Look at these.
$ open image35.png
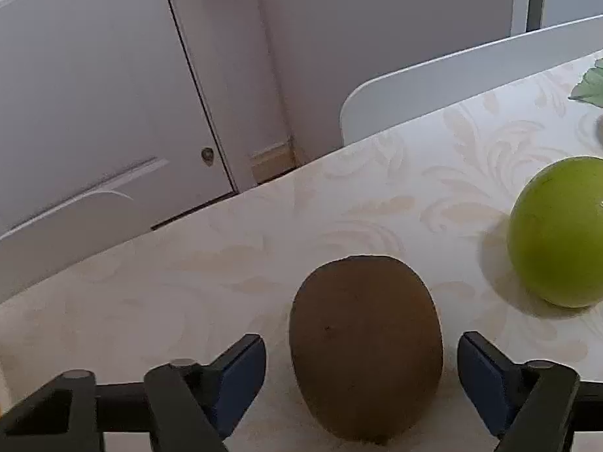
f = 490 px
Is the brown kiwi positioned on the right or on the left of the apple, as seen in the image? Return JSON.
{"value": "left"}
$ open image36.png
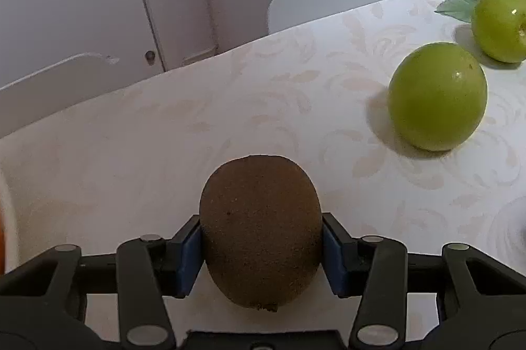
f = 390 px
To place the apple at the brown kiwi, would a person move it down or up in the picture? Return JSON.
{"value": "down"}
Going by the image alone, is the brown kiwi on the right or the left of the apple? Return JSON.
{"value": "left"}
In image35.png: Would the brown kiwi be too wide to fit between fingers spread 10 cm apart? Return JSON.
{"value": false}
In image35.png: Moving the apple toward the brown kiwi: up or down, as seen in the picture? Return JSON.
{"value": "down"}
